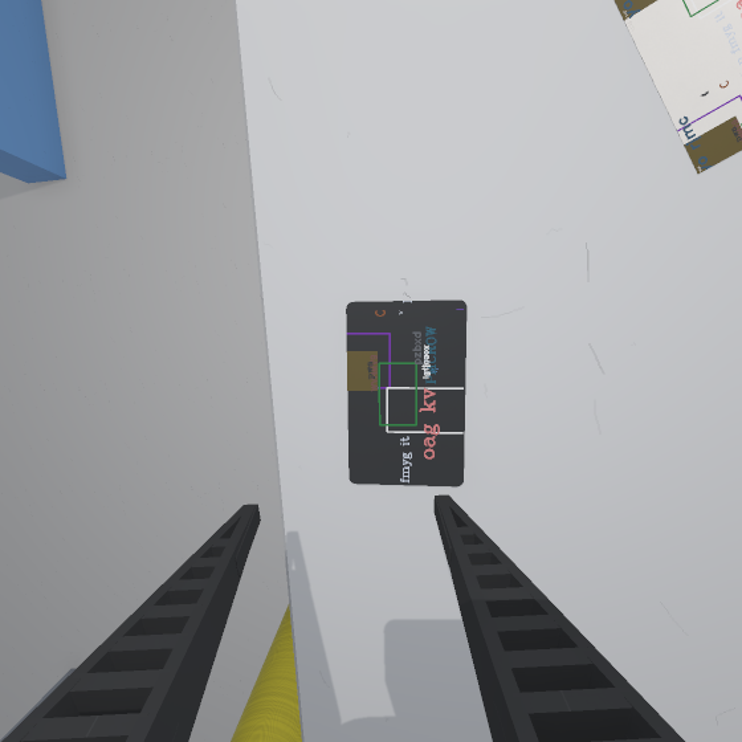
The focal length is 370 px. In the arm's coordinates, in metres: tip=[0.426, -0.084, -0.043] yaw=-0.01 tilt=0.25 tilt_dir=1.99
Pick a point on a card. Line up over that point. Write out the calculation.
Card: pixel (406, 392)
Where the gripper would land: (357, 474)
Gap right in the image ≈ 0.025 m
Gap up in the image ≈ 0.038 m
Image right, in the arm's axes = (cos(yaw), sin(yaw)) = (cos(-0.01), sin(-0.01)) = (1.000, -0.010)
Image up, in the arm's axes = (-sin(yaw), cos(yaw)) = (0.010, 1.000)
Move = gap right × image right + gap up × image up = 0.025 × (1.000, -0.010) + 0.038 × (0.010, 1.000) = (0.025, 0.038) m
Goal = tip + move = (0.426, -0.084) + (0.025, 0.038) = (0.451, -0.046) m
Length of the move = √(0.025² + 0.038²) = 0.045 m
Lined up before the move (within 0.02 m)? 0.045 ≥ 0.02, so no
